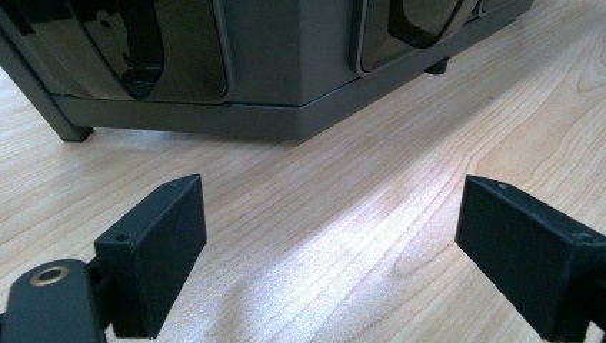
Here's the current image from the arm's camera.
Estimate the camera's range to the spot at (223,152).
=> 20.1 centimetres.
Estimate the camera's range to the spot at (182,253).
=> 8.5 centimetres.
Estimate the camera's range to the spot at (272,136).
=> 18.8 centimetres.
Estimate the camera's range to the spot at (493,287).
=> 13.6 centimetres.
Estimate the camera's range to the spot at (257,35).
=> 14.6 centimetres.
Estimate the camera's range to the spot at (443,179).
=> 18.1 centimetres.
